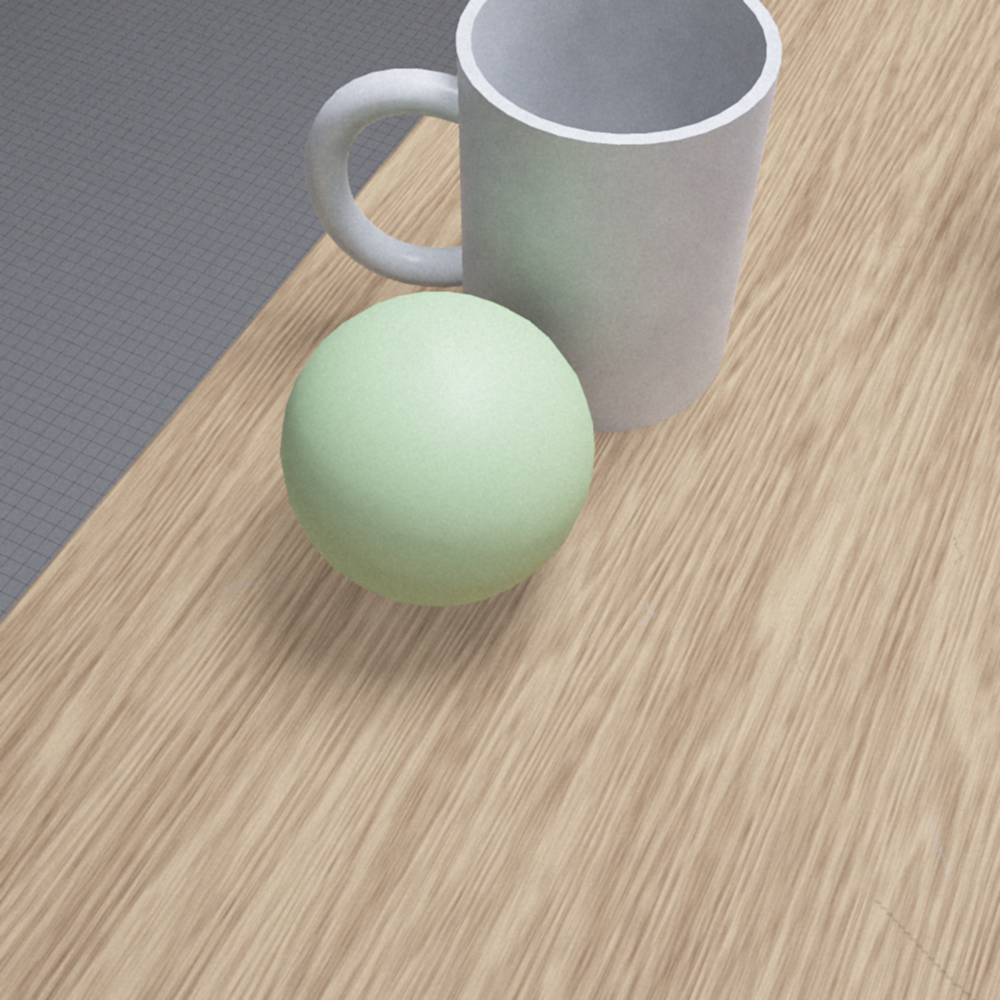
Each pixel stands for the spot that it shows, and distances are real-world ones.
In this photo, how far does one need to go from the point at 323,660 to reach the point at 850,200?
20.6cm

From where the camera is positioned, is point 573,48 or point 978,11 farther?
point 978,11

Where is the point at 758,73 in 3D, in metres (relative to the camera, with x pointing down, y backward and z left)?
(-0.093, -0.301, -0.056)

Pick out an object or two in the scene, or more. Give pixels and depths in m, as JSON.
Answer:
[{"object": "mug", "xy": [581, 200], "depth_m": 0.285}]

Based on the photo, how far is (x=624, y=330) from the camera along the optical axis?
31.5 centimetres

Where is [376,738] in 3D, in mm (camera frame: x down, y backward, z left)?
(51, -293, 26)

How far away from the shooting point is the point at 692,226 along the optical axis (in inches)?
11.60

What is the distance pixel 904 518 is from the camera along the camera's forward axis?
329 millimetres

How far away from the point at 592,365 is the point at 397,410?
0.074 meters

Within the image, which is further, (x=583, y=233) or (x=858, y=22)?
(x=858, y=22)

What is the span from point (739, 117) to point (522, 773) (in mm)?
142

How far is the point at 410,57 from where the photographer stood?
1848mm

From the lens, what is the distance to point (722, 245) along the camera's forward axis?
0.308m

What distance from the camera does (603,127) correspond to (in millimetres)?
350

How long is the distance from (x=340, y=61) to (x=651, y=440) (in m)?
1.624

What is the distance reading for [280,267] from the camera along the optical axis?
5.275 ft

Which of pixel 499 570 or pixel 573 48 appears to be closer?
pixel 499 570

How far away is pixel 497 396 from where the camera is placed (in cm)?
26.8
